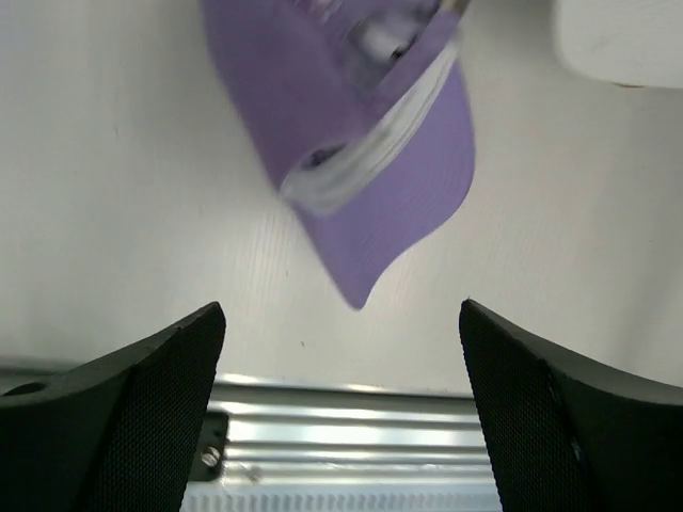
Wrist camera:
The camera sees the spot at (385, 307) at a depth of 36 cm.
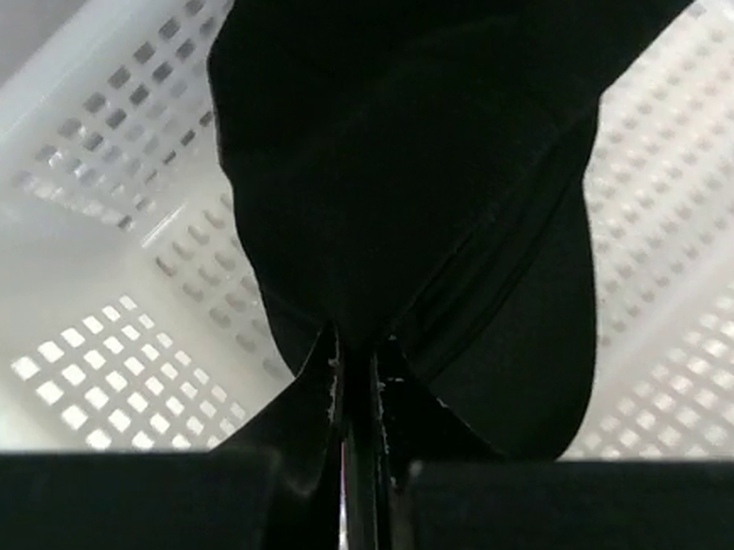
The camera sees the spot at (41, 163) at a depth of 18 cm.
